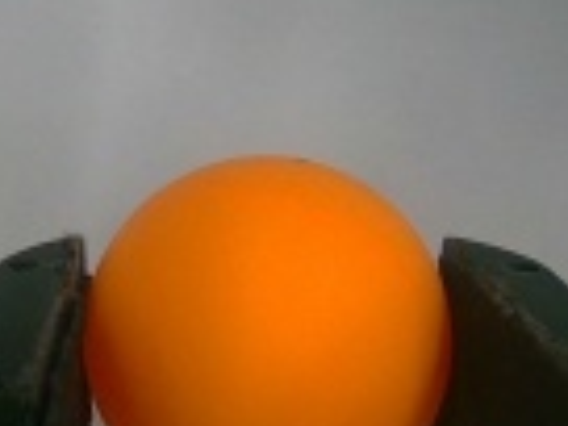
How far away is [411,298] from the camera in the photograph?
0.272 feet

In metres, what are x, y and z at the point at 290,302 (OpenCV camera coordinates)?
(0.000, 0.007, 0.076)

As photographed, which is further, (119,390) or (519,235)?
(519,235)

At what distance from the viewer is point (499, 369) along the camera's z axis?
8.2 centimetres

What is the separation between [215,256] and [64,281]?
18 millimetres

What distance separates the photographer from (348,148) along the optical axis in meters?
0.16

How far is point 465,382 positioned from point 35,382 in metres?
0.04

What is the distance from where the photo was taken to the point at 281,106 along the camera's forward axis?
0.16 m

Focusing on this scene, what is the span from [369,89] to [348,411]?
97 millimetres

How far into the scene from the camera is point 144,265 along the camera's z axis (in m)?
0.08

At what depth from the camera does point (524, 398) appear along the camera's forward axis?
7.7 centimetres

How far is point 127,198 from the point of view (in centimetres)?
15.6

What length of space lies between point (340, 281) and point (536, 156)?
0.09m

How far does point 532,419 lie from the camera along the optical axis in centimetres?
7.6

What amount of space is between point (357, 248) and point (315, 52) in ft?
0.30

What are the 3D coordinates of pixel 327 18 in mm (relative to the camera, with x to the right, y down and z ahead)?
(7, -35, 169)

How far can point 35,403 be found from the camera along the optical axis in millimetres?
68

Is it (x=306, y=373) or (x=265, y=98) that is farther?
(x=265, y=98)

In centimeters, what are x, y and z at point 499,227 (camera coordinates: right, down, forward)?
(3.5, 0.3, 15.6)

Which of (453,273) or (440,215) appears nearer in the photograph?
(453,273)

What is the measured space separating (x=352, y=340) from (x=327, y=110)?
91 mm
